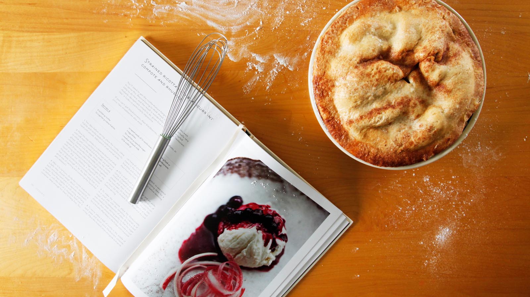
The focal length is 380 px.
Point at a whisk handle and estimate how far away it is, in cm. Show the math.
Location: (148, 169)
Edges: (131, 202), (165, 137)
Size in pixels = sqrt((165 - 131)**2 + (202 - 137)**2) = 73 px
Actual size ~ 9.3 cm
Distance from the camera = focal length * actual size / size in pixels = 380 * 9.3 / 73 = 48.4 cm
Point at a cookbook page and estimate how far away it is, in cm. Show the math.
Location: (122, 155)
Edges: (69, 230), (179, 74)
Size in pixels = sqrt((179 - 69)**2 + (230 - 74)**2) = 191 px
Actual size ~ 25.5 cm
Distance from the camera = focal length * actual size / size in pixels = 380 * 25.5 / 191 = 50.7 cm
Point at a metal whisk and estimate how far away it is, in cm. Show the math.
Location: (184, 99)
Edges: (132, 202), (221, 34)
Size in pixels = sqrt((221 - 132)**2 + (202 - 34)**2) = 190 px
Actual size ~ 25.0 cm
Distance from the camera = focal length * actual size / size in pixels = 380 * 25.0 / 190 = 50.0 cm
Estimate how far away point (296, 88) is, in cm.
49.2
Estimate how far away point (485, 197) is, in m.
0.49
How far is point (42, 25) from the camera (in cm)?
51.2
